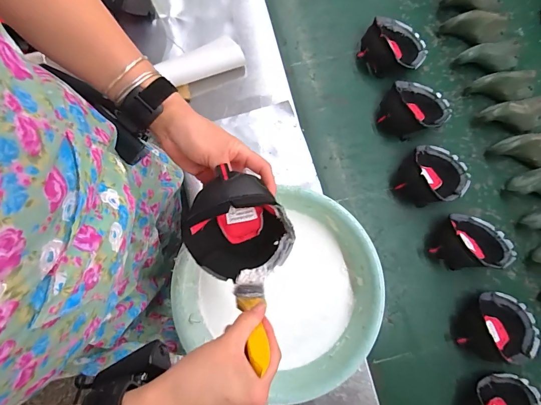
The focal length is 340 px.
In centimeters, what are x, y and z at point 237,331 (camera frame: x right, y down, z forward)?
(-3.1, 12.2, 31.7)

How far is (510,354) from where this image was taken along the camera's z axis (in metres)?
0.577

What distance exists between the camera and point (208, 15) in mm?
709

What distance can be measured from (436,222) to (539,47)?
459mm

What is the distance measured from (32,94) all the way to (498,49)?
2.647 ft

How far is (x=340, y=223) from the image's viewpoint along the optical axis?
53.0cm

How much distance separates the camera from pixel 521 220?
653 mm

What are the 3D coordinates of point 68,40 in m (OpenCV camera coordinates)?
(-0.197, -0.158, 0.330)

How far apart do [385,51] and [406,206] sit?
0.310 metres

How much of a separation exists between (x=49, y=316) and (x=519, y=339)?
0.712 m

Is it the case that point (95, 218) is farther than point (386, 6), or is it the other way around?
point (386, 6)

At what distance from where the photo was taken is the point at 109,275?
291 mm

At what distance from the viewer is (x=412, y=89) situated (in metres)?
0.691

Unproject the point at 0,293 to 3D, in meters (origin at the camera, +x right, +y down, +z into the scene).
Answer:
(-0.137, 0.046, 0.171)

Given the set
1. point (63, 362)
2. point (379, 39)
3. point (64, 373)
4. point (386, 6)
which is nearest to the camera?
point (63, 362)

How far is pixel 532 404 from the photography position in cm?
57.9

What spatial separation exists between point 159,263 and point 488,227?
614mm

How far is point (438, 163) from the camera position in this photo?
66.3cm

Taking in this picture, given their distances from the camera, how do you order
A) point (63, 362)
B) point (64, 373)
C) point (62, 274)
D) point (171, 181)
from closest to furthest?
point (62, 274)
point (63, 362)
point (64, 373)
point (171, 181)

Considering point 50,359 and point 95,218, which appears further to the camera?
point 95,218

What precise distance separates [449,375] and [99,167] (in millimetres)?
669

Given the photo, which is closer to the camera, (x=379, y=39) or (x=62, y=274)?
(x=62, y=274)

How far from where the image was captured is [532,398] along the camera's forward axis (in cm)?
58.2
